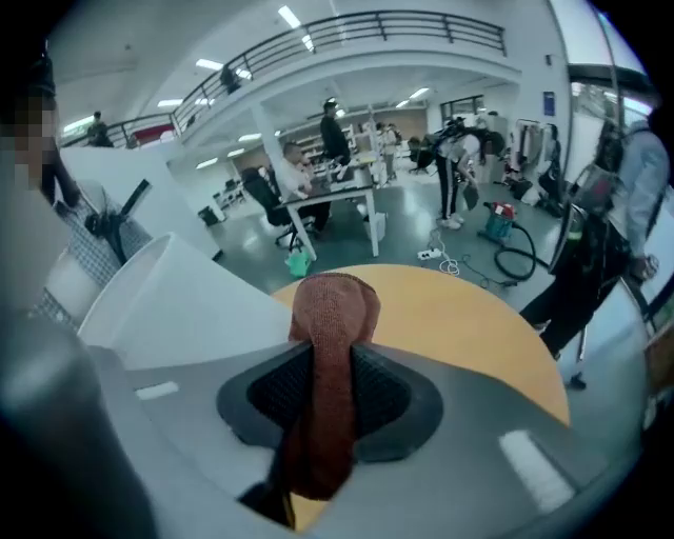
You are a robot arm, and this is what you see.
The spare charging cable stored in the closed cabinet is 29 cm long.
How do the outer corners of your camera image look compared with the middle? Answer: Very dark, almost black
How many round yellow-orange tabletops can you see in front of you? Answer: One
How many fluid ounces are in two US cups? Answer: There are 16 US fluid ounces in two US cups.
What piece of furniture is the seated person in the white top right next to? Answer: A desk
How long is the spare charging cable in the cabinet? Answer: 29 cm
Tell me the distance from the viewpoint to point x=428, y=262. (in centimetres) Tell me briefly. Answer: Roughly 137.4 cm from the viewpoint.
Quick sanity check: the reddish-brown cloth located at x=332, y=316 more than 22 cm out from the camera? True or false? Answer: False
